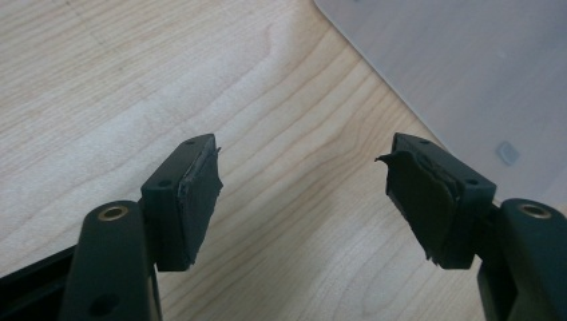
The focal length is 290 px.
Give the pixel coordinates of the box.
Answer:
[468, 74]

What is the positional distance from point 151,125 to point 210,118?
0.082 feet

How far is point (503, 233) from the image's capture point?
0.06 metres

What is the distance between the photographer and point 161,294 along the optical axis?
107 mm

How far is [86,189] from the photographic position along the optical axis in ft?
0.37

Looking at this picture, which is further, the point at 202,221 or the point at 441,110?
the point at 441,110

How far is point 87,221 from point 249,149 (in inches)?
2.82

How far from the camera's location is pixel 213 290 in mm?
111

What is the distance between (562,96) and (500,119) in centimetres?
4.9

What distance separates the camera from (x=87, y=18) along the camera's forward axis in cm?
13.1

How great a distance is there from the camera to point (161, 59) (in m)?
0.13

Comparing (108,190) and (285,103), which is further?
(285,103)

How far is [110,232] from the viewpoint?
0.208 feet

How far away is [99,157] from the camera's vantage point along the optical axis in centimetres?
11.7

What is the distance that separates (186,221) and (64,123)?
3.31 inches

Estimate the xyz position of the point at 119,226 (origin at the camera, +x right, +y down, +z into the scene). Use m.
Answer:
(-0.037, 0.015, 0.065)

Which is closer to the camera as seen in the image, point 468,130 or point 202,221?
point 202,221

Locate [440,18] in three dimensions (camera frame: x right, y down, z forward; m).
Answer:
(0.093, -0.083, 0.168)
